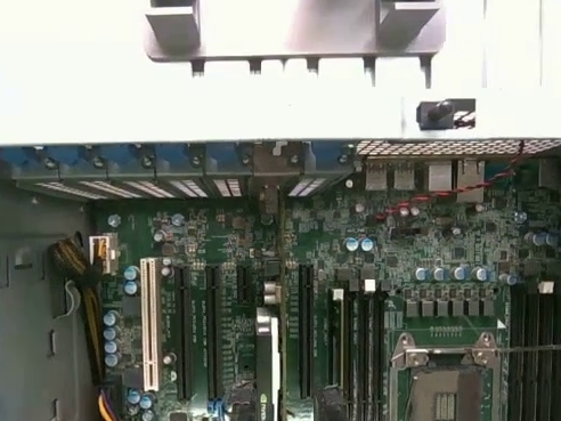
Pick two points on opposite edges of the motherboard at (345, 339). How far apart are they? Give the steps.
Real size ≈ 30.7 cm
Edge pixels: (107, 377), (558, 306)
Size in the image = sqrt((558 - 107)^2 + (377 - 306)^2) = 457 px
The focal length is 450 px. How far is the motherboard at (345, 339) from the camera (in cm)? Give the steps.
Depth = focal length * real size / size in the image = 450 * 30.7 / 457 = 30.2 cm
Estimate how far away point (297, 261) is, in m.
0.300
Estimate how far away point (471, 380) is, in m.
0.304
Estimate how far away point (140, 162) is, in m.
0.186
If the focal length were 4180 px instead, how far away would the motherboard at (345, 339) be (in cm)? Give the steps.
Depth = focal length * real size / size in the image = 4180 * 30.7 / 457 = 280.8 cm
